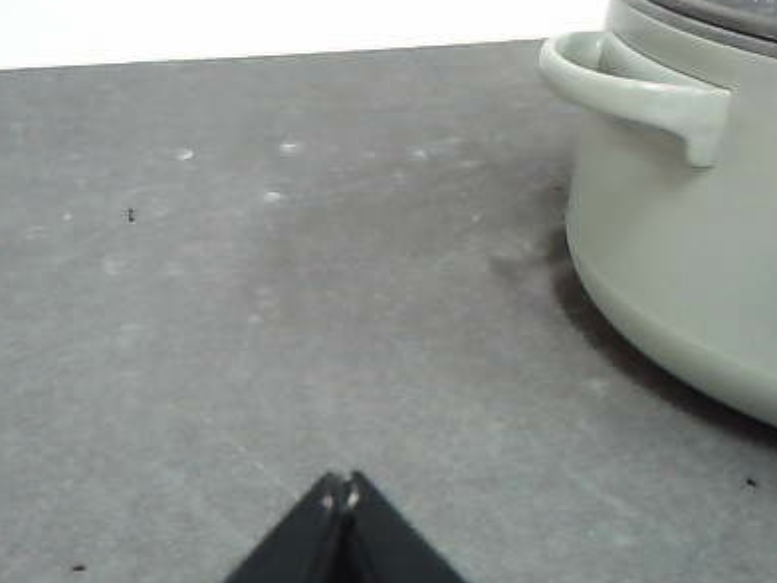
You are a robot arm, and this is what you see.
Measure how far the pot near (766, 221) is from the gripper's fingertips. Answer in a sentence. Distance from the claw tips to the pot near (766, 221) is estimated at 19.9 centimetres.
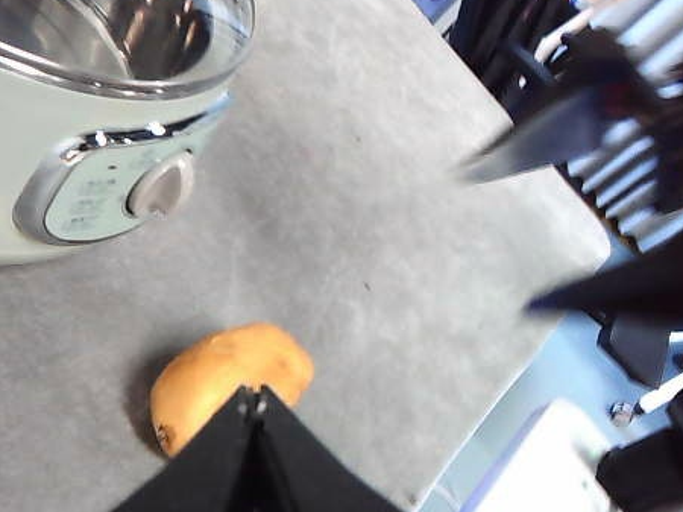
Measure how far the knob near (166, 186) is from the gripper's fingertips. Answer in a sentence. Distance from the claw tips to the knob near (166, 186) is estimated at 19.9 centimetres.
